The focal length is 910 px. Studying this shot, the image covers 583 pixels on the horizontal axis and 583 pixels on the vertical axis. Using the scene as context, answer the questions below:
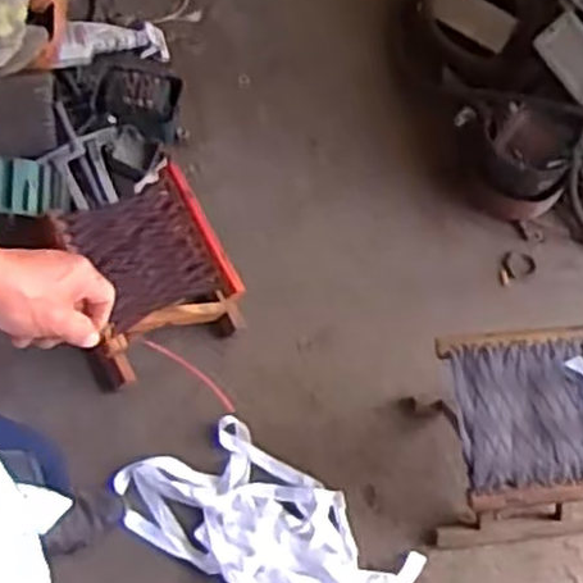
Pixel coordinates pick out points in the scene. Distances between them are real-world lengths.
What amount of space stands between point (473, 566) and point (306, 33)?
1.172 m

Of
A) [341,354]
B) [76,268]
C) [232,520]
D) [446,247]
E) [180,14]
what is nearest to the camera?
[76,268]

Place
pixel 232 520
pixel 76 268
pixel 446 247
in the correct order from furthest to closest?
pixel 446 247 > pixel 232 520 > pixel 76 268

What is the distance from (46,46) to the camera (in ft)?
5.314

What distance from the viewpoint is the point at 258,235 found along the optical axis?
71.52 inches

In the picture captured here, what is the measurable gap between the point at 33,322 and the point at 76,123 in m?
1.130

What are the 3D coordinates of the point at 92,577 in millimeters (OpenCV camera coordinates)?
(-305, 440, 1409)

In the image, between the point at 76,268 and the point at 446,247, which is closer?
the point at 76,268

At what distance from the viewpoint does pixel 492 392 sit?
4.337ft

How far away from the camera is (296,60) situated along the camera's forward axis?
196.5 centimetres

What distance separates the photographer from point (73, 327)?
2.353ft

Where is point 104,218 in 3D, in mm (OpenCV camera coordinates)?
(-311, -122, 1523)

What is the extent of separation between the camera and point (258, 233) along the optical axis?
1.817 m

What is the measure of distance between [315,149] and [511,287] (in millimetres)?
502

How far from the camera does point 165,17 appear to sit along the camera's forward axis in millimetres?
1944

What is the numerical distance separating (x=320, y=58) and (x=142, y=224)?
0.676m

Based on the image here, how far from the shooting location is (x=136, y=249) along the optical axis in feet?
4.908

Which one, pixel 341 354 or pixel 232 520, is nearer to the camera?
pixel 232 520

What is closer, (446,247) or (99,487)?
(99,487)

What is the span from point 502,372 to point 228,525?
0.499 meters

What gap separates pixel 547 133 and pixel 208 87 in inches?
27.89

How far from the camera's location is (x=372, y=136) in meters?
1.892

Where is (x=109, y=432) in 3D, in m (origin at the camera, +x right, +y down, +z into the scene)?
(-0.306, 0.237, 1.538)
